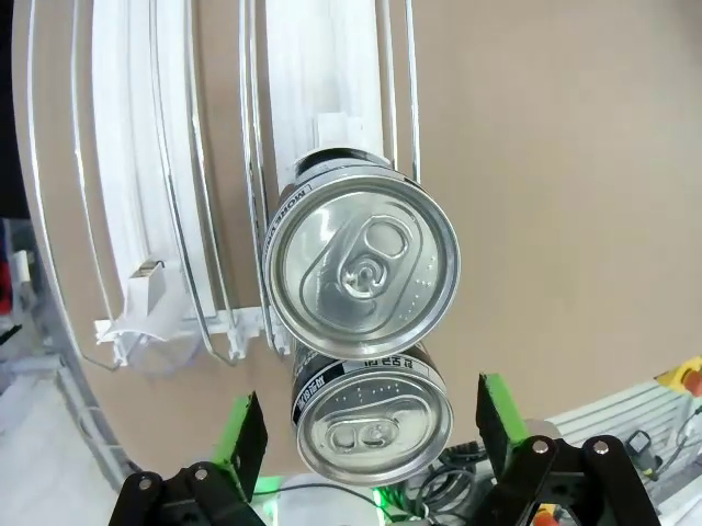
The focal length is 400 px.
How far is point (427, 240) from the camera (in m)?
0.108
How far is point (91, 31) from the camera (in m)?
0.177
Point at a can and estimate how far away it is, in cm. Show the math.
Position in the image: (362, 258)
Endpoints: (273, 221), (451, 300)
Apparent size = √((451 − 273)² + (300 − 221)²) = 195 px
Actual size ≈ 5.6 cm
Distance from the camera = focal length × actual size / apparent size = 400 × 5.6 / 195 = 11.5 cm
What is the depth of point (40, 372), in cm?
119.2
